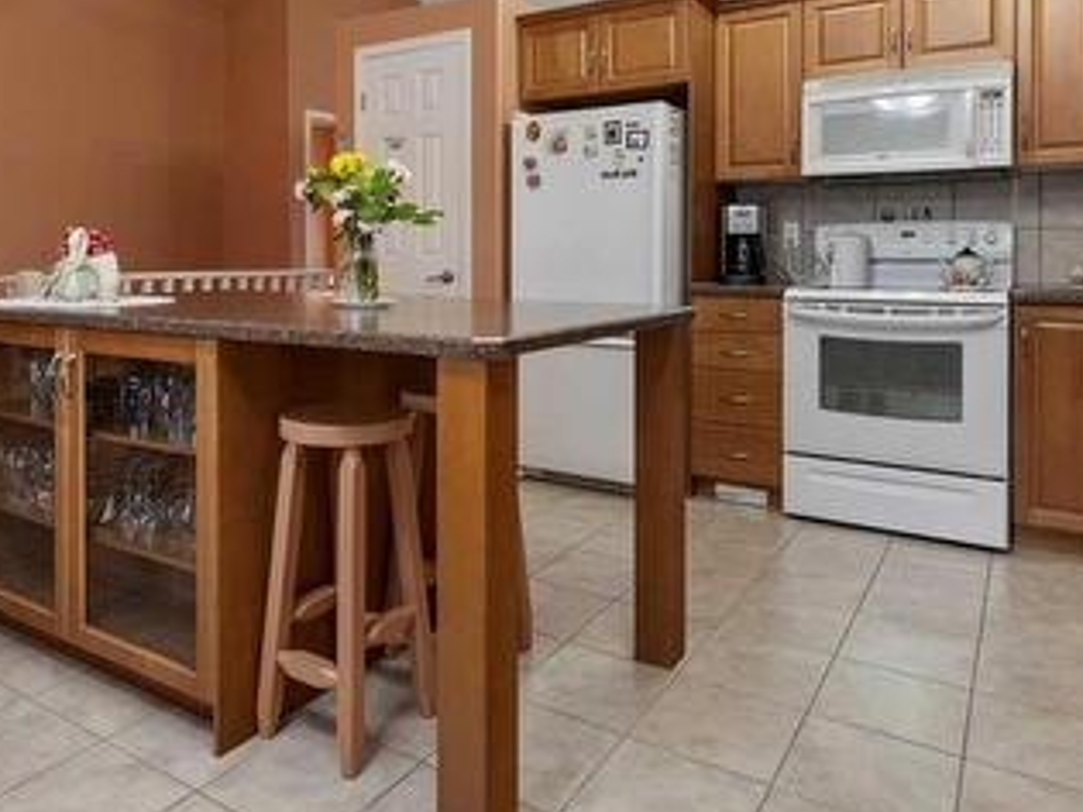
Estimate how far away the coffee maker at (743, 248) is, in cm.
368.8
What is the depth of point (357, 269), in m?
2.047
